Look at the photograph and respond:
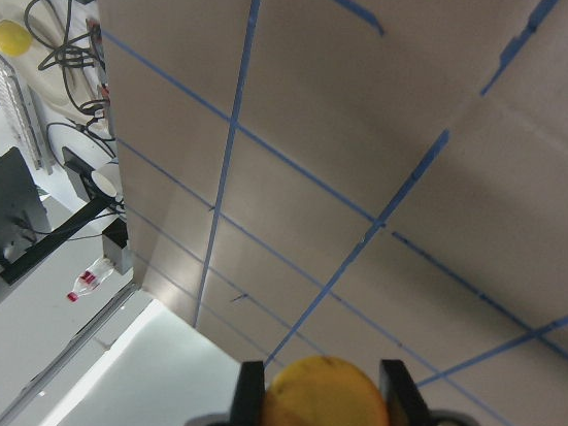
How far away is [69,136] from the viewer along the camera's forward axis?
1.346 meters

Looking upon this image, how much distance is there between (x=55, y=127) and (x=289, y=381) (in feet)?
4.644

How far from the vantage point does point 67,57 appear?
1072 mm

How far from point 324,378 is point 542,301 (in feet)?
1.499

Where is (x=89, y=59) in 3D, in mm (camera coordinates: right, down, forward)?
(-414, -326, 1022)

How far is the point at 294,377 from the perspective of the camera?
14.2 cm

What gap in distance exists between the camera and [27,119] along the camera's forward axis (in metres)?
1.401

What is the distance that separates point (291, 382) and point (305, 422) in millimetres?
13

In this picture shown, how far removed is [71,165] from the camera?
1454 mm

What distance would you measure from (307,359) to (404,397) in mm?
31

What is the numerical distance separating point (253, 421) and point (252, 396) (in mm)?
11

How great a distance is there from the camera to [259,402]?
0.134 meters

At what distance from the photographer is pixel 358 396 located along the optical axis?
0.135 metres

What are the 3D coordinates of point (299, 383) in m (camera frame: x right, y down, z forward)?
(0.005, 0.050, 0.139)

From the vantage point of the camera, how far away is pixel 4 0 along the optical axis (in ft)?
3.543

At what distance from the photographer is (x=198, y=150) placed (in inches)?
27.83

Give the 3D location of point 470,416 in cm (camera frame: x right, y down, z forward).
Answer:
(29.0, 31.5, 74.0)
